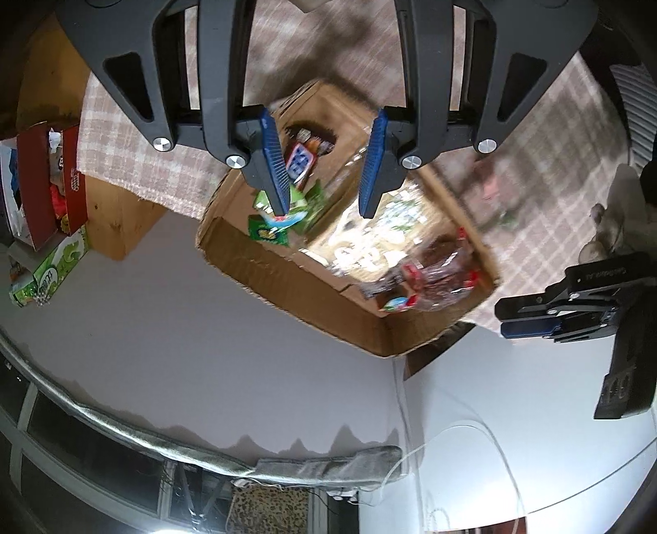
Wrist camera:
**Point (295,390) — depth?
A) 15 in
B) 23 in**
B)

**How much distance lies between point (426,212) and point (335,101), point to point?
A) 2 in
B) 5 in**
B)

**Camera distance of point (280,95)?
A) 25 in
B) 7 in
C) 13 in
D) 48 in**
B)

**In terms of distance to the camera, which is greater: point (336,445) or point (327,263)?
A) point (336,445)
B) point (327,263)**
A)

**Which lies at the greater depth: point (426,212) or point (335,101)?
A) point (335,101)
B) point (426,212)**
B)

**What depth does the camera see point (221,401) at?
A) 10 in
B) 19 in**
B)

